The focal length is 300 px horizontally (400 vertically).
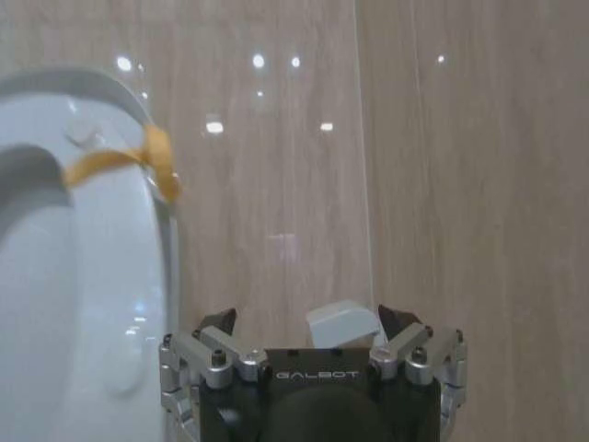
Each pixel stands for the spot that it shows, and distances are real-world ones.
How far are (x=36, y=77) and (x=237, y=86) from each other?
350 mm

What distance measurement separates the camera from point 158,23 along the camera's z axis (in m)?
0.662

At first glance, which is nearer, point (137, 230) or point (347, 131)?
point (137, 230)

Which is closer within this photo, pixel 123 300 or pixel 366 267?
pixel 123 300

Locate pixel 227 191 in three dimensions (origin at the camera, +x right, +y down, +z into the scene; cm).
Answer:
(-14.6, -5.4, 62.0)

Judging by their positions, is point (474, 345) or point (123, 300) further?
point (474, 345)

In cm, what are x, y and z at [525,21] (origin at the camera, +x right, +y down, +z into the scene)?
(20.1, -13.6, 26.3)

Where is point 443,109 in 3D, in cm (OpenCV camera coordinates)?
(19.4, -11.7, 39.8)

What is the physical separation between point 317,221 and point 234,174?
188 mm

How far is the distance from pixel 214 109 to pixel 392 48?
0.372 metres

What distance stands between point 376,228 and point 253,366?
1.746 ft

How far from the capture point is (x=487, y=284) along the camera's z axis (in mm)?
327

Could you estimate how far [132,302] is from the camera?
26.3 cm

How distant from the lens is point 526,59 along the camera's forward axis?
0.860 feet

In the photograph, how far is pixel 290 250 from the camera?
60.7 centimetres

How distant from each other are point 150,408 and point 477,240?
354 millimetres

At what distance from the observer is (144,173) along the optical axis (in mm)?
320

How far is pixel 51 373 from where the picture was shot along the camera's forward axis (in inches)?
12.34

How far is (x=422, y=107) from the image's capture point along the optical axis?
0.455 m

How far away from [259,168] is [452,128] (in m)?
0.375

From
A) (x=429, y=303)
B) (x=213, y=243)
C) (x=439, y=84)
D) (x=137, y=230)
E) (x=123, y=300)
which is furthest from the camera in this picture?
(x=213, y=243)

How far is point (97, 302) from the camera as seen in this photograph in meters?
0.265

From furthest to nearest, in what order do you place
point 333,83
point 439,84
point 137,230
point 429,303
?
point 333,83 > point 429,303 > point 439,84 > point 137,230
